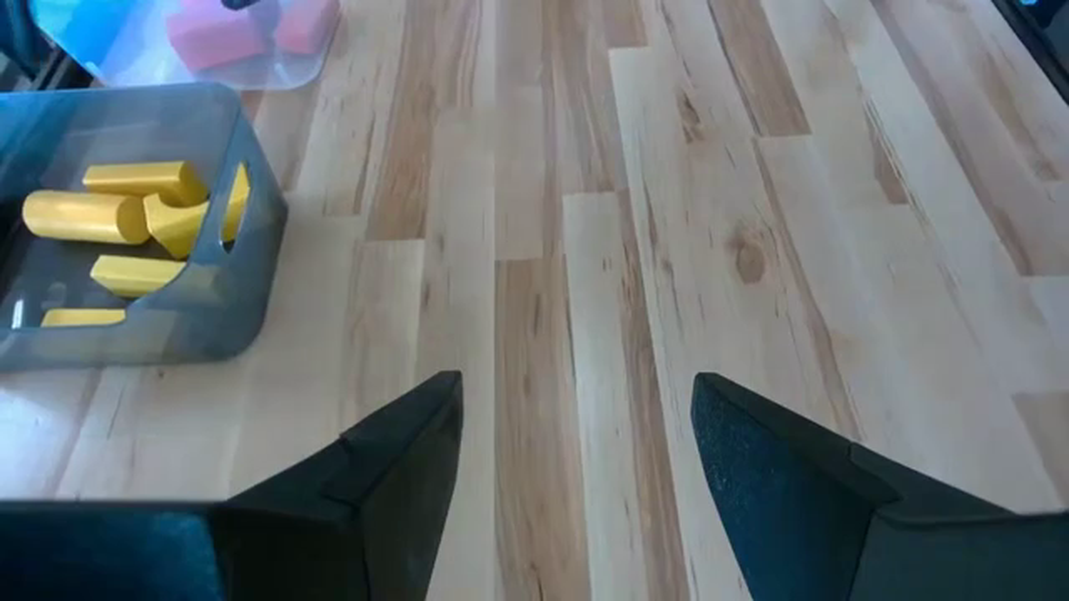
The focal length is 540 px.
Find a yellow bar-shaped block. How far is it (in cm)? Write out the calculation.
Position in the image: (64, 216)
Edge pixels: (84, 241), (88, 194)
Size in the image = √((88 − 84)² + (241 − 194)²) = 47 px
True size ≈ 2.8 cm
Depth = focal length × true size ÷ size in the image = 540 × 2.8 ÷ 47 = 32.2 cm
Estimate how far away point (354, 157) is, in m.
0.38
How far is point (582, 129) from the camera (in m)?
0.38
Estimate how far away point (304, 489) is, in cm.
6.1
